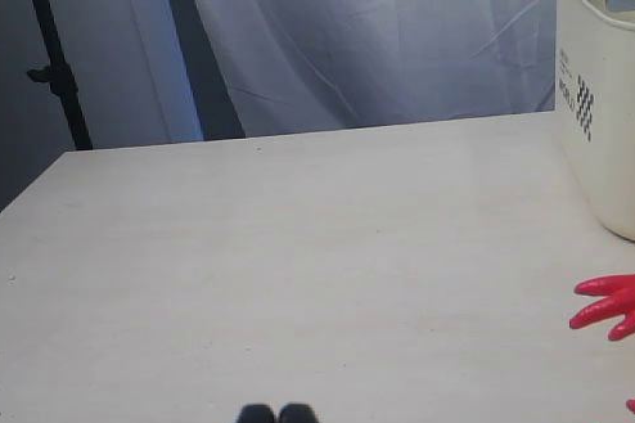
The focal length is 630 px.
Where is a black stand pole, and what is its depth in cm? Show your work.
Pixel: (58, 73)
Edge pixels: (38, 82), (71, 71)
Apparent size = sqrt((71 - 38)^2 + (82 - 71)^2) = 35 px
True size: about 4.2 cm
Distance = focal length * true size / apparent size = 630 * 4.2 / 35 = 75.6 cm
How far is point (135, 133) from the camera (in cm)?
120.0
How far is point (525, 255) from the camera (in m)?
0.438
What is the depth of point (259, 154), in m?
0.661
